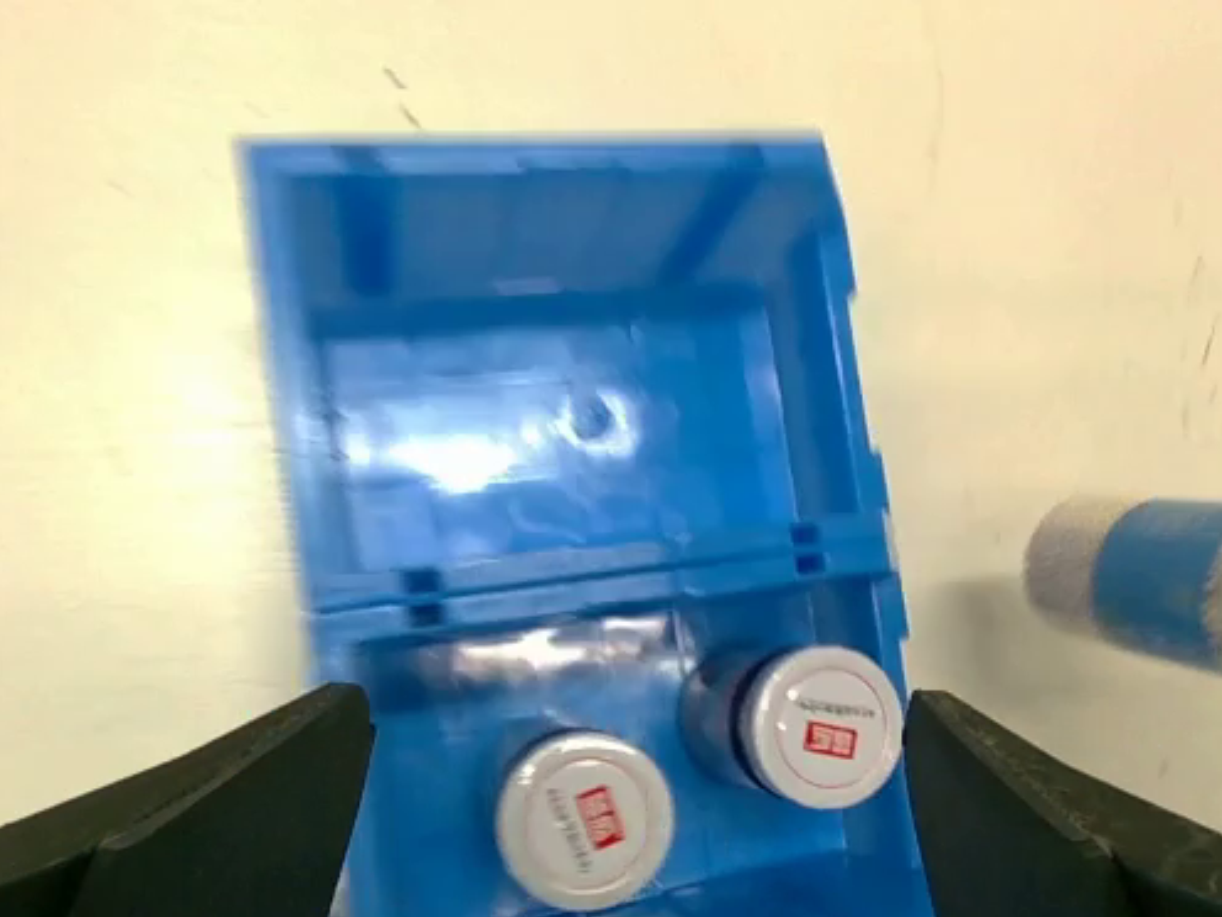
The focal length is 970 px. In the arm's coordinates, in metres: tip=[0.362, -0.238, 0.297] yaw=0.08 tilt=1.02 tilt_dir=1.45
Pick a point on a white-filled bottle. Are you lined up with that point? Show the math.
White-filled bottle: pixel (801, 725)
Going straight down, the gripper lands at: (458, 701)
Gap right in the picture ~ 0.116 m
Gap up in the picture ~ -0.008 m
Picture right, in the arm's axes = (cos(yaw), sin(yaw)) = (cos(0.08), sin(0.08)) = (0.997, 0.080)
Picture up, in the arm's axes = (-sin(yaw), cos(yaw)) = (-0.080, 0.997)
Move = gap right * picture right + gap up * picture up = 0.116 * (0.997, 0.080) + (-0.008) * (-0.080, 0.997) = (0.116, 0.001) m
Target = tip + move = (0.362, -0.238) + (0.116, 0.001) = (0.478, -0.237) m
Distance to move = sqrt(0.116**2 + 0.001**2) = 0.116 m
Lined up (within 0.02 m)? 0.116 >= 0.02, so no
